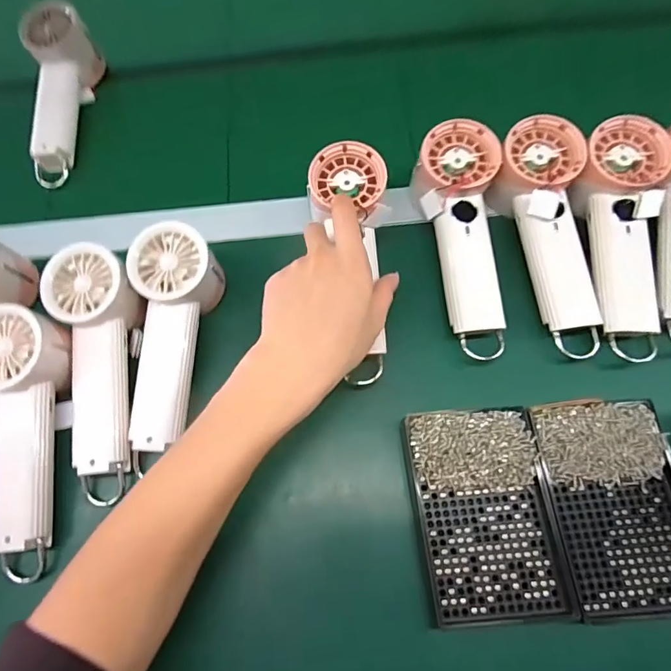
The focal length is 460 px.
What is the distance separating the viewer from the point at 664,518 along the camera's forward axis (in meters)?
0.328

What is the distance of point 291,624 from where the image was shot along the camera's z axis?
1.258 feet

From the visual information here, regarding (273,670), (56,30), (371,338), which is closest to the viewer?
(371,338)

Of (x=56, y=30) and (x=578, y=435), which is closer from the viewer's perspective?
(x=578, y=435)

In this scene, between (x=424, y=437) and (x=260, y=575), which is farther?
(x=260, y=575)

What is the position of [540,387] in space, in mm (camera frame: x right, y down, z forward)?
(160, 41, 375)

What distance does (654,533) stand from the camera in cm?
32.5

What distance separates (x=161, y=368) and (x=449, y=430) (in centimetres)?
21.8

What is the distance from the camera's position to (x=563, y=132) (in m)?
0.394

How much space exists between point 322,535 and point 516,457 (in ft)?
0.626

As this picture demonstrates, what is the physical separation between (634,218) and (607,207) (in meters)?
0.021

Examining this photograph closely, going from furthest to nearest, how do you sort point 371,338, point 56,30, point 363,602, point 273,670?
point 56,30 > point 363,602 > point 273,670 > point 371,338

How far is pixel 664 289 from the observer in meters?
0.383

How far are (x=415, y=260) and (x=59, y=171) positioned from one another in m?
0.369

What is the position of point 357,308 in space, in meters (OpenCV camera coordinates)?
(0.013, -0.017, 0.295)

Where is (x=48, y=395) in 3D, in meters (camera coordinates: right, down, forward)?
(-0.218, 0.046, 0.334)

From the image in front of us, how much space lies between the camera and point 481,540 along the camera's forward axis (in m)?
0.320

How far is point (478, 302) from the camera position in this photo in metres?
0.374

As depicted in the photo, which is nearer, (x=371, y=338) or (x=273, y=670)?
(x=371, y=338)

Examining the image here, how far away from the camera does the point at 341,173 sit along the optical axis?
1.265 ft

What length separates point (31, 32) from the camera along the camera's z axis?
0.457 m

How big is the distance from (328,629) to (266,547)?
0.088m

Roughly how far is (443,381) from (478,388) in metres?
0.027
